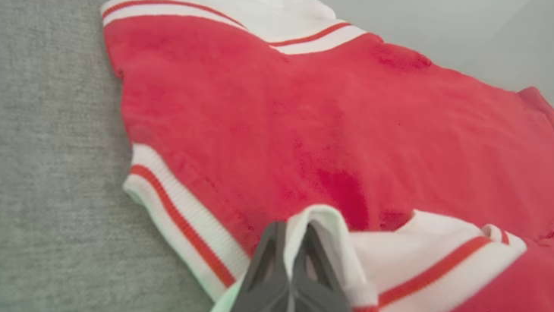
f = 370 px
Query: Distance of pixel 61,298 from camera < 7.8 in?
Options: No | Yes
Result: Yes
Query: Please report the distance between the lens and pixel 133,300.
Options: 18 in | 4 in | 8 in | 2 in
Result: 4 in
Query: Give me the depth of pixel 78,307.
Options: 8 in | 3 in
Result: 3 in
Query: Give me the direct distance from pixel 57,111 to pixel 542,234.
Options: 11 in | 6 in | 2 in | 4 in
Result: 11 in
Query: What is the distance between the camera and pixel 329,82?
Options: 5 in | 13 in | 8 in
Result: 8 in
